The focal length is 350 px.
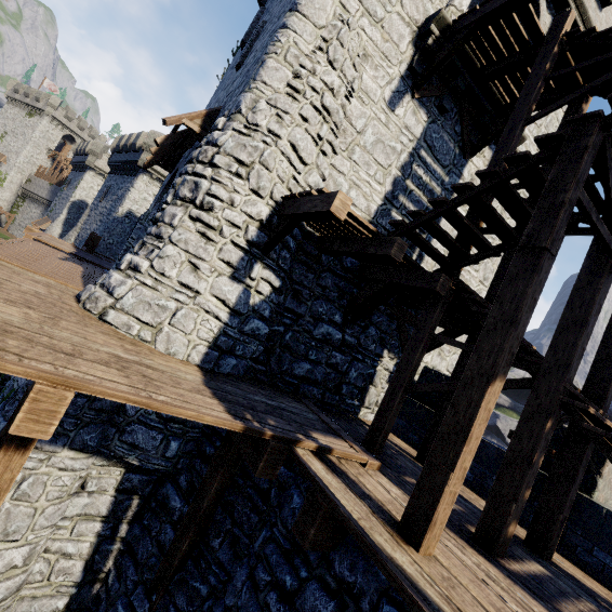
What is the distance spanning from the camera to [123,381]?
13.1 ft

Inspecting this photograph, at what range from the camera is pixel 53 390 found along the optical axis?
3220 millimetres

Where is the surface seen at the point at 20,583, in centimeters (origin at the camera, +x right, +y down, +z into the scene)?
(-392, 380, 511)

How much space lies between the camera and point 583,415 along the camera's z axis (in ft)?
13.9

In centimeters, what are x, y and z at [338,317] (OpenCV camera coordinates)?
(79, 25, 806)

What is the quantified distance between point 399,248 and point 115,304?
4.85 meters

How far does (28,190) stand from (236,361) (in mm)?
70752

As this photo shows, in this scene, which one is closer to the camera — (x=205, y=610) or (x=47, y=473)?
(x=205, y=610)

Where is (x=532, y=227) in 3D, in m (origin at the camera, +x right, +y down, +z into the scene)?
(2.59, -0.90, 3.81)

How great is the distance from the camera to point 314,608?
3.66 meters

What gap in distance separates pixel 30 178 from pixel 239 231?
7191 cm

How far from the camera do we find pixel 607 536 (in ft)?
17.9

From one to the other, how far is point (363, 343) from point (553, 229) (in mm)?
5531

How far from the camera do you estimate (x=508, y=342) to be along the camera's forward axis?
3585 mm

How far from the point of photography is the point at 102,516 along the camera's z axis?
19.1 ft

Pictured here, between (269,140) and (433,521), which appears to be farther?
(269,140)

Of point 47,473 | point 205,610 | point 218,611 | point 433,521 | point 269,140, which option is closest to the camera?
point 433,521

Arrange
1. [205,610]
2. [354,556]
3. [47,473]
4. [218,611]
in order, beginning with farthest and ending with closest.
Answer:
[47,473]
[205,610]
[218,611]
[354,556]

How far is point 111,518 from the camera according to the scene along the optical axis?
5.92 meters

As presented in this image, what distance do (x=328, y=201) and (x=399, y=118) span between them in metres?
4.83

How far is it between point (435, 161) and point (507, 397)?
265 feet

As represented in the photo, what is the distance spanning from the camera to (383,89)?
7847mm

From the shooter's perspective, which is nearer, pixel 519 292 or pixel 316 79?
pixel 519 292
